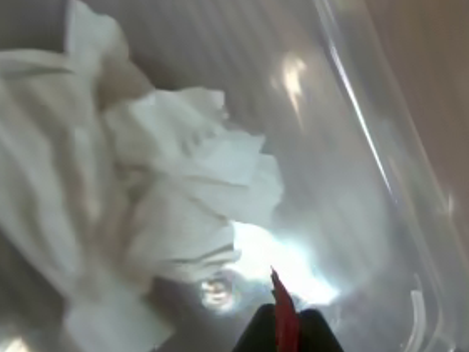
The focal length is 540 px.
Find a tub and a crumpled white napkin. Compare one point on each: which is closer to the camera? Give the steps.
Tub: pixel (424, 89), depth ≈ 23.5 cm
Crumpled white napkin: pixel (115, 179), depth ≈ 16.3 cm
Depths: 16.3 < 23.5
Closer to the camera: crumpled white napkin
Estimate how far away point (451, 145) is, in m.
0.24
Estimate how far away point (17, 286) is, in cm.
18.0
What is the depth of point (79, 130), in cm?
15.6
